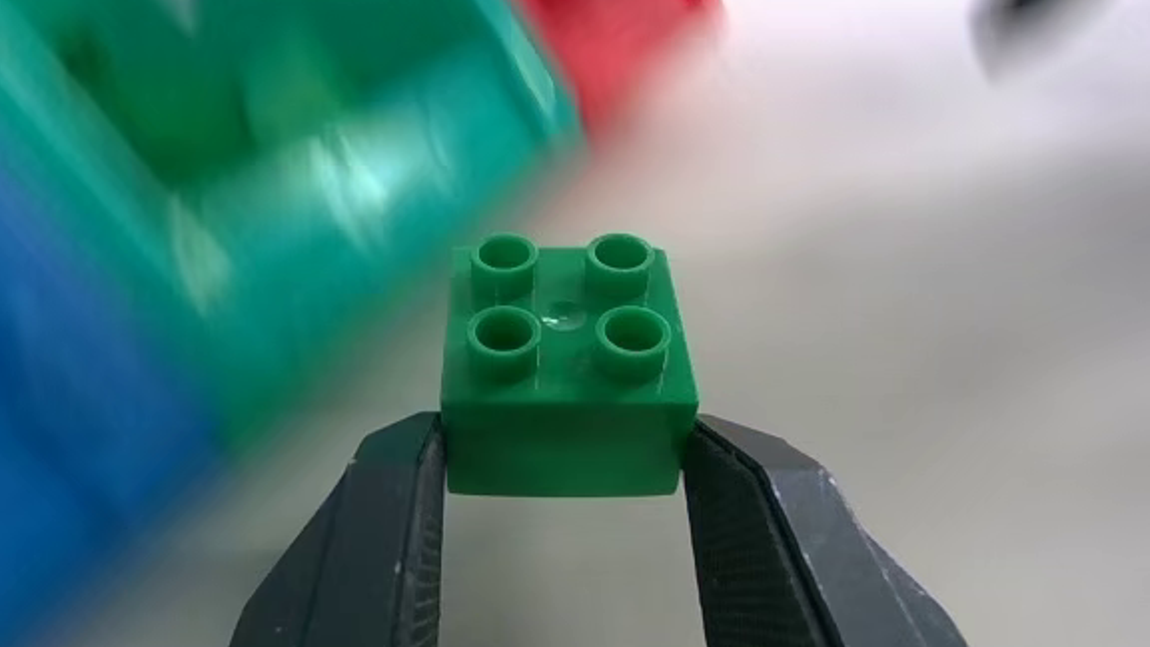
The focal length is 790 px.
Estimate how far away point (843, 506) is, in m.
0.073
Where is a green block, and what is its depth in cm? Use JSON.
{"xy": [570, 370], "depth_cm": 10.0}
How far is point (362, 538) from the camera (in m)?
0.072
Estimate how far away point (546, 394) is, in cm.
9.7
